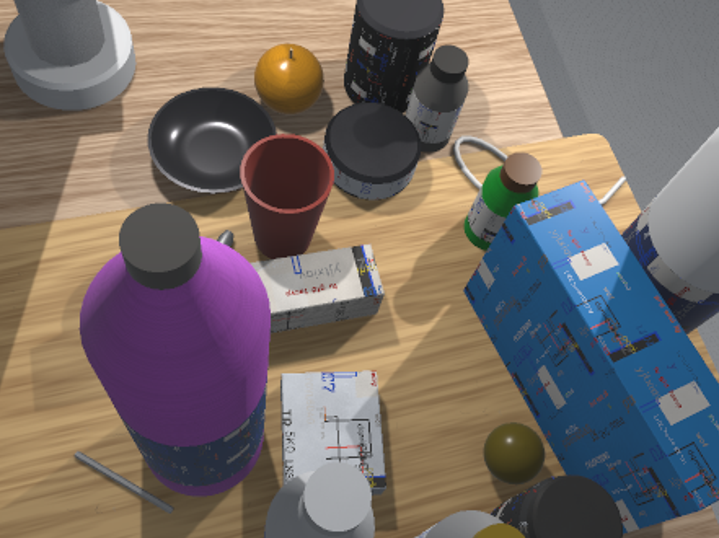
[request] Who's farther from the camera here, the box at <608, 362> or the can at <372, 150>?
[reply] That would be the can.
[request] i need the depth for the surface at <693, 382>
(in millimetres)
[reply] I'd say 484 millimeters.
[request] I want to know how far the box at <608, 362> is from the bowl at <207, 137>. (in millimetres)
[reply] They're about 394 millimeters apart.
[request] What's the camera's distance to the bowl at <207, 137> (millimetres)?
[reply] Looks like 682 millimeters.
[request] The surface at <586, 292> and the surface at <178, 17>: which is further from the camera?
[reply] The surface at <178, 17> lies farther out.
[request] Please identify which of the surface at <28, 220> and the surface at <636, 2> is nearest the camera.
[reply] Pretty sure it's the surface at <28, 220>.
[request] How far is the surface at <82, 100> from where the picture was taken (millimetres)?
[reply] That's 669 millimeters.
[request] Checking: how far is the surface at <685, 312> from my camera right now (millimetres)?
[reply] Maybe 529 millimeters.
